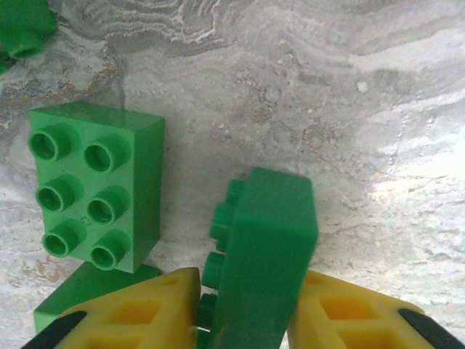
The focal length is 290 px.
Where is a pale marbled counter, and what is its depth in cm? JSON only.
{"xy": [349, 109], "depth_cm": 7.9}
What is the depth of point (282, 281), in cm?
6.6
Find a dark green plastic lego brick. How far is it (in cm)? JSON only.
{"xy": [265, 240], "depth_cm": 6.2}
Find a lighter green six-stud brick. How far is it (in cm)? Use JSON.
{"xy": [94, 189], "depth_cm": 8.2}
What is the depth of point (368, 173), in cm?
8.5
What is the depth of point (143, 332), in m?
0.057
